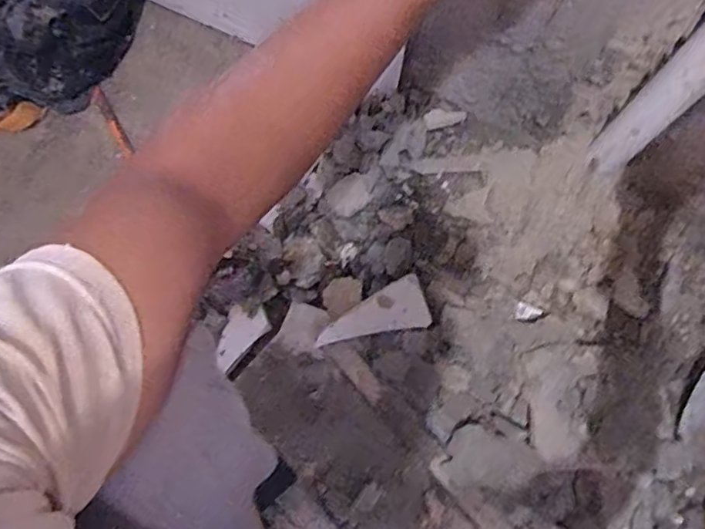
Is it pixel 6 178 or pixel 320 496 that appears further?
pixel 6 178

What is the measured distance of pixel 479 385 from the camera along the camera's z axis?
69.1cm

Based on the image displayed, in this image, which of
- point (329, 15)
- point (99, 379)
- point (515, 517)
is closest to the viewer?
point (99, 379)

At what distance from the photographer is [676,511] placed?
2.400ft

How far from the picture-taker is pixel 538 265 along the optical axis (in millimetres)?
774

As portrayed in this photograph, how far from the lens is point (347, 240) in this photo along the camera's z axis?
2.357ft

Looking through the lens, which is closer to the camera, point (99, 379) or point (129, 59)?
point (99, 379)

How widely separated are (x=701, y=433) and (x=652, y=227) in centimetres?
26.2

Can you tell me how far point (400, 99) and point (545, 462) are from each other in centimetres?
47.8

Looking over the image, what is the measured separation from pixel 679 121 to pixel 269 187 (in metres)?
0.512

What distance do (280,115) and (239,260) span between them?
384mm

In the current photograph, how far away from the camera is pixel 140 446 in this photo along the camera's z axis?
304 millimetres

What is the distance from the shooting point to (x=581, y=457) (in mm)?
684

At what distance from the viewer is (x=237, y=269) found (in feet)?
2.370

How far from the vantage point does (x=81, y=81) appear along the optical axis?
0.823 meters

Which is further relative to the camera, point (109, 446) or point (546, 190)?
point (546, 190)

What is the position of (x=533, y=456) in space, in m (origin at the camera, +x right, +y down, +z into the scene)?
(0.192, 0.204, 0.645)

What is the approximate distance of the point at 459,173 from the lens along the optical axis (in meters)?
0.820

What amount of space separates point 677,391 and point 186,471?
2.147 ft

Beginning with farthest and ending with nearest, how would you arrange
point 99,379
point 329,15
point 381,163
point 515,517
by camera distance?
point 381,163, point 515,517, point 329,15, point 99,379

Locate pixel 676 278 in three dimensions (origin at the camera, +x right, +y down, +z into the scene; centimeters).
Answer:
(41.4, 1.8, 78.1)

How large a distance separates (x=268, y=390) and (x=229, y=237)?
379mm

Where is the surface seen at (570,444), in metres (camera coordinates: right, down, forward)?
(0.244, 0.202, 0.681)
